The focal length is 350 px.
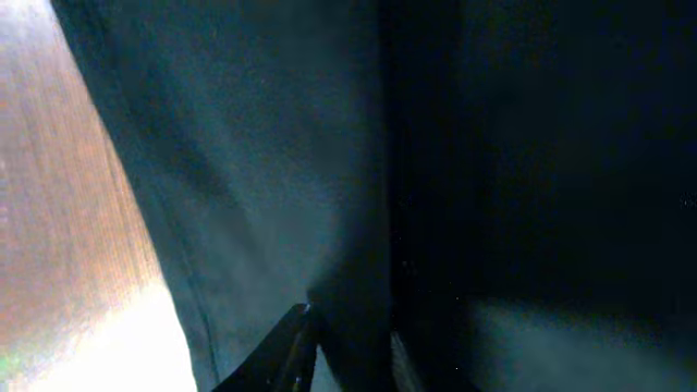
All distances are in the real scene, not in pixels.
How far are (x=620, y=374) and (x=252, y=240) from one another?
0.380 ft

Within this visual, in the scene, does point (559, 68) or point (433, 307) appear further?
point (433, 307)

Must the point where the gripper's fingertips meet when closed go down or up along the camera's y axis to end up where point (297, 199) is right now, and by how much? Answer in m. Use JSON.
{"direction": "up", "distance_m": 0.033}

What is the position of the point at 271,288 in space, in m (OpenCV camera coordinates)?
(-0.026, 0.033, 0.124)

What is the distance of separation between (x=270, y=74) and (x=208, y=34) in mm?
26

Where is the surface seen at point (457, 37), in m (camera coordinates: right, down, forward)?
(0.029, -0.041, 0.091)

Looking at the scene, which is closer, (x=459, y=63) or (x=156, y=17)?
(x=459, y=63)

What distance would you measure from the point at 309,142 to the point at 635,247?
91mm

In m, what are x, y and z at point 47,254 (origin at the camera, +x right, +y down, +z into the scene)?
(-0.136, 0.027, 0.160)

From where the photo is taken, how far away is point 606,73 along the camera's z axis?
0.275 feet

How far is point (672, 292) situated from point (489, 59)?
75 mm

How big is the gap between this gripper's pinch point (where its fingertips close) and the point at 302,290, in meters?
0.027

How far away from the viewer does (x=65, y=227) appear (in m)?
0.153

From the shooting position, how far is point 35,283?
0.166 meters

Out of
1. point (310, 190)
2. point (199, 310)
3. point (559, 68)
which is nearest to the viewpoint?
point (559, 68)

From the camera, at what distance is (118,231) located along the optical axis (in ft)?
0.474

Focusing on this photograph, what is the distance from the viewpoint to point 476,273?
0.339 ft

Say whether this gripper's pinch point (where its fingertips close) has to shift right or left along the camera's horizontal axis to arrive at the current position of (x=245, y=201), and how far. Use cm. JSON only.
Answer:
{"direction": "left", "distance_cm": 3.4}

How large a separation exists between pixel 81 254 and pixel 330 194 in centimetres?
12.4

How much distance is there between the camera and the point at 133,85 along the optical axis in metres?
0.129

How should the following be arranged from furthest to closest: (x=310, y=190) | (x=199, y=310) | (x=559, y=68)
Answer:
(x=199, y=310), (x=310, y=190), (x=559, y=68)

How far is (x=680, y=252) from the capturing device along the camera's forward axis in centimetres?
8.6

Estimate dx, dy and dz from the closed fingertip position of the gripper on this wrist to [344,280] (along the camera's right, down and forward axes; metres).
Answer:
(0.000, -0.009, 0.013)

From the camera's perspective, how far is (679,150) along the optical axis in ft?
0.272

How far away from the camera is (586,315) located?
3.77 inches

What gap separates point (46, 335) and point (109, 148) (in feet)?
0.350

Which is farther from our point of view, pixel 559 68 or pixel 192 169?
pixel 192 169
